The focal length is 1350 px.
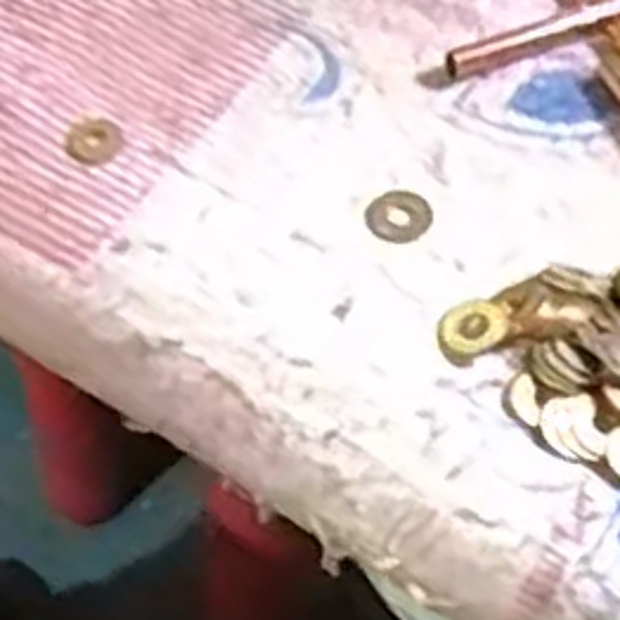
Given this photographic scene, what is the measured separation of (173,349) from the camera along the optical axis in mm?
496

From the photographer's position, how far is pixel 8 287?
0.517 metres

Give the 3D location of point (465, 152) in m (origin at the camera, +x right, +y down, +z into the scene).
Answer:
(0.062, -0.064, 0.556)

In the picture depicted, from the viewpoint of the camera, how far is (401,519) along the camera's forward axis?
0.465 m

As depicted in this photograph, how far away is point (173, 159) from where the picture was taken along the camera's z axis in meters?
0.545

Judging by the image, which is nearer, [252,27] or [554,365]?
[554,365]

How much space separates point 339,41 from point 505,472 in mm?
217

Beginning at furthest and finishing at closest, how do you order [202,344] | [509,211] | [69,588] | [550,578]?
[69,588] > [509,211] > [202,344] > [550,578]

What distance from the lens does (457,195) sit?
543mm

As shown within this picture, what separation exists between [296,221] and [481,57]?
0.119 m

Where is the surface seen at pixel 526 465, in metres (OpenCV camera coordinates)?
(0.074, 0.053, 0.473)

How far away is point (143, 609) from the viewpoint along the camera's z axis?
0.958 metres

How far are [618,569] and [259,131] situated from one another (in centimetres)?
22.9

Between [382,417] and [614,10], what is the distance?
230 mm

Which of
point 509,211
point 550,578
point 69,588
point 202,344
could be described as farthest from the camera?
point 69,588

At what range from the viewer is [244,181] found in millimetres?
542

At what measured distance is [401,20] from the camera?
601 mm

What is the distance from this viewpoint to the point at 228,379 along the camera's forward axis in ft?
1.598

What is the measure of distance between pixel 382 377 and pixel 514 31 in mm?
190

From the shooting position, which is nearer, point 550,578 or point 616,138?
point 550,578

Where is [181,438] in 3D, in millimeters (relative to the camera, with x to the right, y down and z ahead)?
(-47, 47, 490)

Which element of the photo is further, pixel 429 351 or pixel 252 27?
pixel 252 27

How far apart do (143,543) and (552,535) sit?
58.2cm
